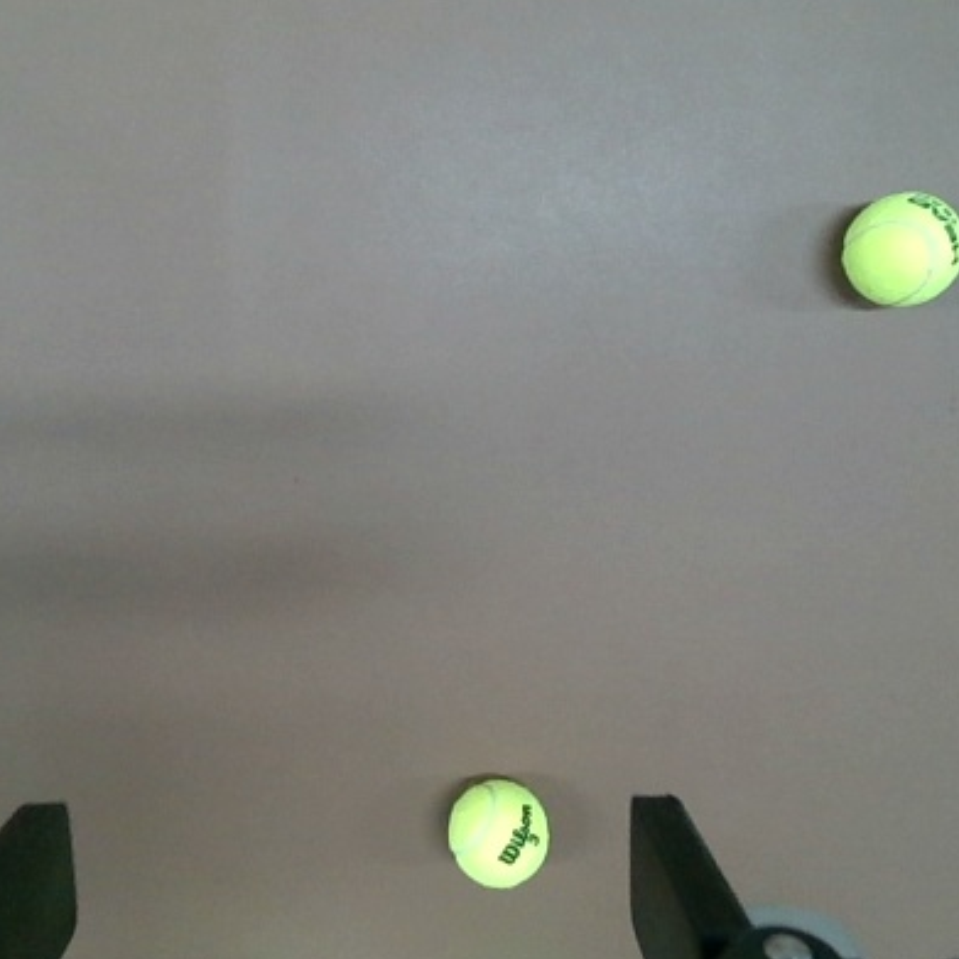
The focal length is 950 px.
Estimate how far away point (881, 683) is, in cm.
64.9
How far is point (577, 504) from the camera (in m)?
0.627
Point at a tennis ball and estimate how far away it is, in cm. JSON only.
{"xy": [903, 256], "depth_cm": 53.7}
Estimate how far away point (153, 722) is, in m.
0.662
